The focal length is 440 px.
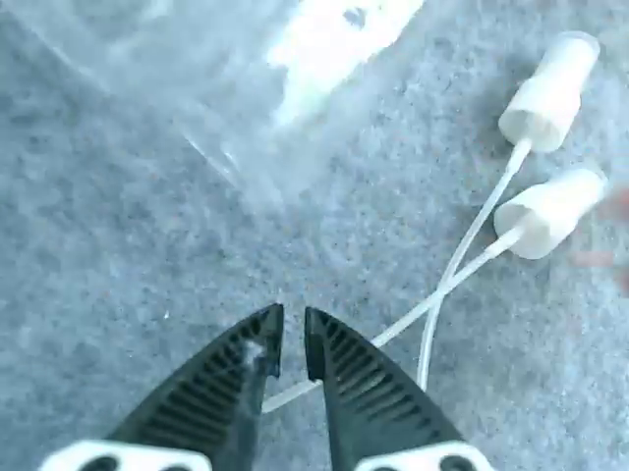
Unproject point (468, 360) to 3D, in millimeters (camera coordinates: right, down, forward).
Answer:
(52, 46, 162)

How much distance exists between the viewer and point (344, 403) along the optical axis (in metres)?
0.088

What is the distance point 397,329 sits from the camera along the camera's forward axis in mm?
151

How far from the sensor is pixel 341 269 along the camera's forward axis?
0.466 feet

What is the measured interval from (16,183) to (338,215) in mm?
87

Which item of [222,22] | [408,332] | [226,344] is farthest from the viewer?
[408,332]

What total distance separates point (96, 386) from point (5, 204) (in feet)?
0.170

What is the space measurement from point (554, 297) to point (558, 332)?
0.014m

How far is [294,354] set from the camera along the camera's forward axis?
13.8 centimetres

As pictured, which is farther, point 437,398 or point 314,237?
point 437,398

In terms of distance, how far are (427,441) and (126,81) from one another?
11.1 centimetres

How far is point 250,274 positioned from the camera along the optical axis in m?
0.132

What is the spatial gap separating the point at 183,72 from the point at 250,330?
0.238 feet

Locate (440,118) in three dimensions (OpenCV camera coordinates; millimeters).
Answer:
(40, -41, 153)

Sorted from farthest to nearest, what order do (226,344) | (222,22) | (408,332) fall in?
(408,332) > (222,22) > (226,344)

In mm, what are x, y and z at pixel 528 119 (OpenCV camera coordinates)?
(72, -41, 157)

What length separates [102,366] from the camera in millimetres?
119

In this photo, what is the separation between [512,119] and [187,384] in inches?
5.42

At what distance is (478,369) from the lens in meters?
0.164

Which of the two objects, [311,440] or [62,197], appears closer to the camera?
[62,197]

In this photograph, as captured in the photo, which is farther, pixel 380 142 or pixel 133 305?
pixel 380 142

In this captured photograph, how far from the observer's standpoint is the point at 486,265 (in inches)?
6.39

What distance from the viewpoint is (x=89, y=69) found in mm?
114
